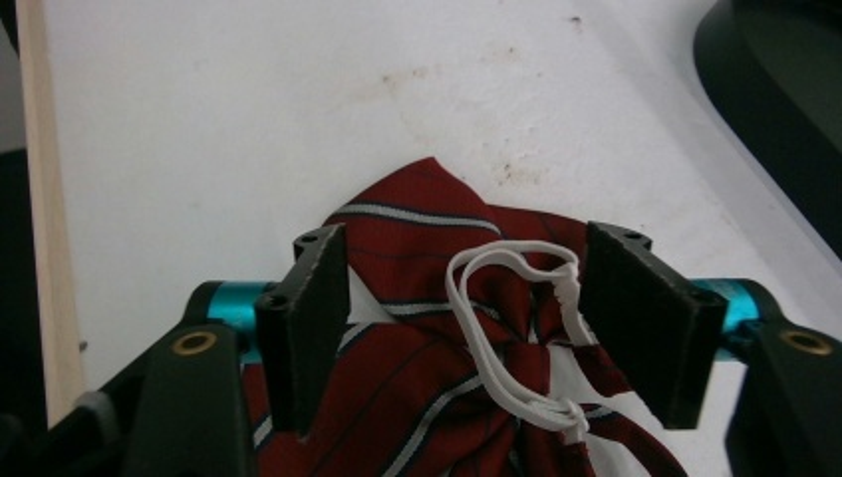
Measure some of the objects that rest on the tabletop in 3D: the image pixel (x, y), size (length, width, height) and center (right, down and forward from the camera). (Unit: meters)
- black plastic object: [662, 330]; [0.053, 0.009, 0.081]; [0.053, 0.026, 0.124] m

